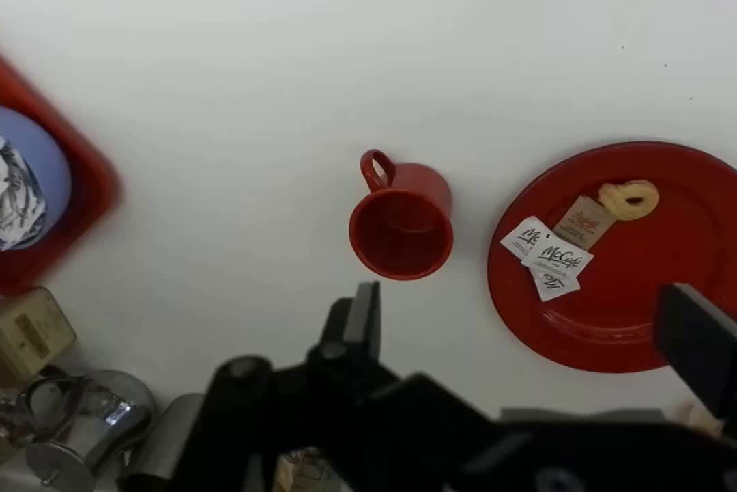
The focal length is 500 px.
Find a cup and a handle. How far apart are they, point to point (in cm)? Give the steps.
Cup: at (400, 231), depth ≈ 51.9 cm
Handle: at (373, 154), depth ≈ 44.6 cm
Gap across the image ≈ 6.9 cm
Depth gap = 51.9 - 44.6 = 7.3 cm
Distance = sqrt(gap across the image^2 + depth gap^2) = sqrt(6.9^2 + 7.3^2) = 10.0 cm
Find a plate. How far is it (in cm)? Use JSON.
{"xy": [701, 244], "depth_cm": 48.5}
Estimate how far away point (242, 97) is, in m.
0.476
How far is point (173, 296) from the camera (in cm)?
60.9
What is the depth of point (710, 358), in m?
0.132
